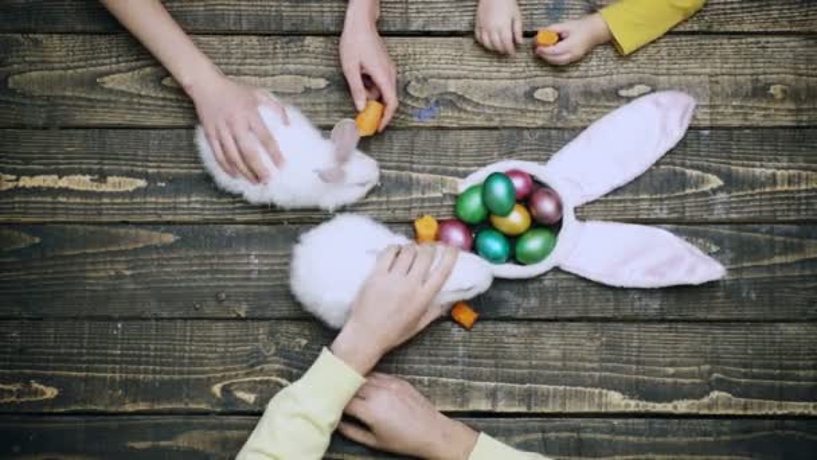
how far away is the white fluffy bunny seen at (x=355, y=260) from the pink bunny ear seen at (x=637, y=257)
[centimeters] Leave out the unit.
38.1
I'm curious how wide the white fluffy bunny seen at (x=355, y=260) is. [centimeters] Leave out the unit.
14.6
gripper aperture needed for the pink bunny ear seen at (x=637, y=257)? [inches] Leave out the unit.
3.2
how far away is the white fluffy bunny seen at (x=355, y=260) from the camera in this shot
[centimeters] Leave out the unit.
165.3
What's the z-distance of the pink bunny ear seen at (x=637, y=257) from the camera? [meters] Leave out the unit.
1.727
